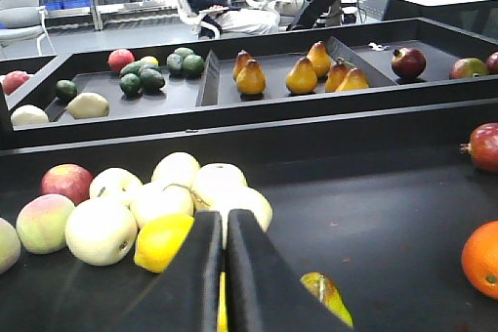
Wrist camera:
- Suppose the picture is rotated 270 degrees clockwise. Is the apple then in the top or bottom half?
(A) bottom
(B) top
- B
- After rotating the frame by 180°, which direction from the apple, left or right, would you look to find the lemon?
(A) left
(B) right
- B
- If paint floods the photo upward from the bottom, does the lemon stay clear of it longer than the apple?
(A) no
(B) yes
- A
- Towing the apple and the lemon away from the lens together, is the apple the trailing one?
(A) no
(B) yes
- A
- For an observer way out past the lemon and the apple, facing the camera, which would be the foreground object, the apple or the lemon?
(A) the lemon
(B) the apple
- B
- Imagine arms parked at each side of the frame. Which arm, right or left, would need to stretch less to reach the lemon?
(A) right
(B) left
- B
